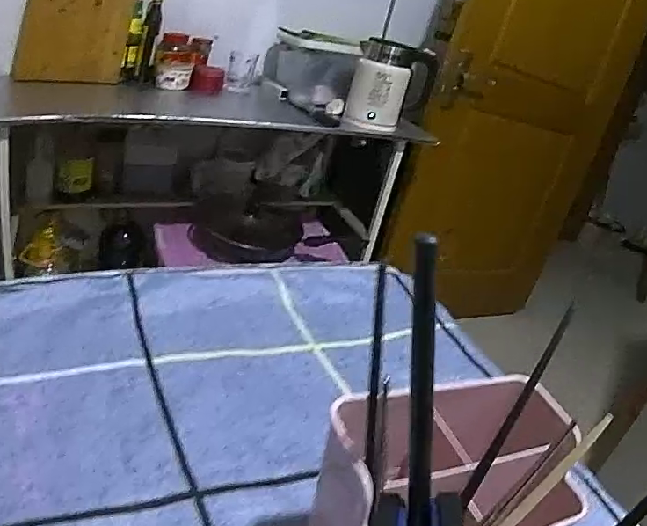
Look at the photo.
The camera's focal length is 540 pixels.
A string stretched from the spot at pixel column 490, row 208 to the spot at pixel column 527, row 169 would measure 0.2 m.
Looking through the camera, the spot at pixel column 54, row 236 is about 1.5 m away.
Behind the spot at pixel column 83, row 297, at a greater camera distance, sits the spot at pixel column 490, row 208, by 1.3 m.
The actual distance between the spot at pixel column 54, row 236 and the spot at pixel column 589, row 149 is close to 1.9 m.
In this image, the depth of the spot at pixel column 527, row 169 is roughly 1.8 m.
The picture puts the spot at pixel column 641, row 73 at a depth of 3.0 m.
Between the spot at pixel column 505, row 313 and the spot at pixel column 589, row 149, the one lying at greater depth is the spot at pixel column 505, row 313.
